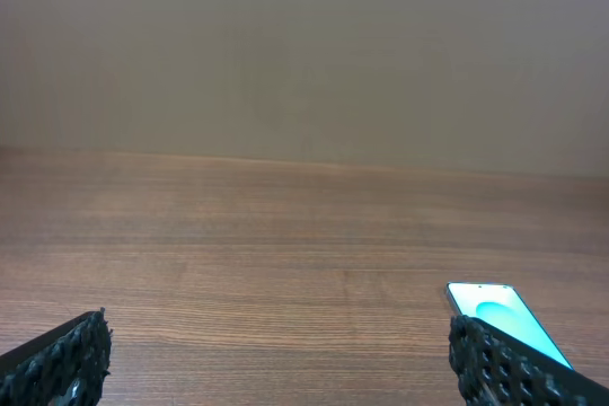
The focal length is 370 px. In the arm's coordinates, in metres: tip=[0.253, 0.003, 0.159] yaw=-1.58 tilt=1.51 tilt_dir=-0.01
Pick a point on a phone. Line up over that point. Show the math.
Phone: at (491, 302)
Spot straight below the gripper: below the image
Error right in the image ~ 0.206 m
Error up in the image ~ 0.193 m
Image right, in the arm's axes = (cos(yaw), sin(yaw)) = (cos(-1.58), sin(-1.58)) = (-0.009, -1.000)
Image up, in the arm's axes = (-sin(yaw), cos(yaw)) = (1.000, -0.009)
Move = error right * image right + error up * image up = 0.206 * (-0.009, -1.000) + 0.193 * (1.000, -0.009) = (0.191, -0.208) m
Target = tip + move = (0.253, 0.003) + (0.191, -0.208) = (0.444, -0.205) m
Distance to move = sqrt(0.191**2 + (-0.208)**2) = 0.282 m
Lined up before the move (within 0.02 m)? 0.282 >= 0.02, so no
